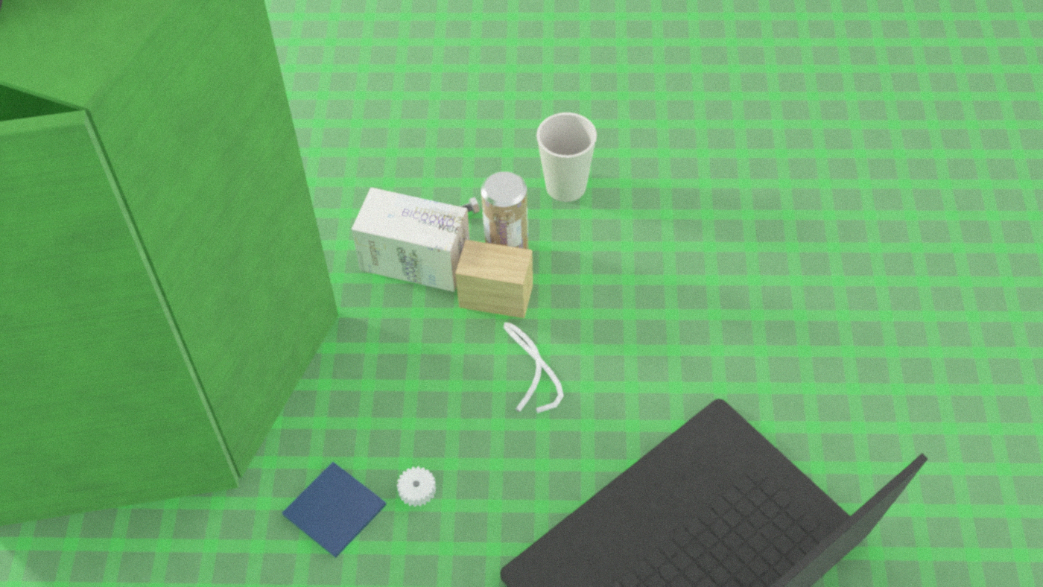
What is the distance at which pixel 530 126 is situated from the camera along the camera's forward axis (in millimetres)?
1802

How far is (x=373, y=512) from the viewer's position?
147.5 centimetres

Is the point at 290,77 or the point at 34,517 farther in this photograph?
the point at 290,77

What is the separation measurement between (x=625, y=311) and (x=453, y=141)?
0.351m

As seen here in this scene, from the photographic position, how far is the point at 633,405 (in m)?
1.552

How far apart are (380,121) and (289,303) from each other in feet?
1.357

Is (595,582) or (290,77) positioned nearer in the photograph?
(595,582)

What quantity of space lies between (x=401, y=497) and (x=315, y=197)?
0.451 metres

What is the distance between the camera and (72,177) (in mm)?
1055

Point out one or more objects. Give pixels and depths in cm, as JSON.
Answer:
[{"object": "gear", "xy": [419, 481], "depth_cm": 148.7}, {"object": "can", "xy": [505, 210], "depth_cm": 156.4}]

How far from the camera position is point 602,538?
144.5cm

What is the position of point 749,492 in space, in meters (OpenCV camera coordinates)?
(0.249, 0.217, 1.472)

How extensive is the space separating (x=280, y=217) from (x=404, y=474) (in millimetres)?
318

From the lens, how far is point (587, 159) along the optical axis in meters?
1.664

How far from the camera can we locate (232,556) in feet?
4.773

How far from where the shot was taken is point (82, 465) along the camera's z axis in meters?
1.404

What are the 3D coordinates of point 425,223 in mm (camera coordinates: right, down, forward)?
(-115, -83, 1605)

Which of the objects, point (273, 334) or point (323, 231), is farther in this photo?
point (323, 231)
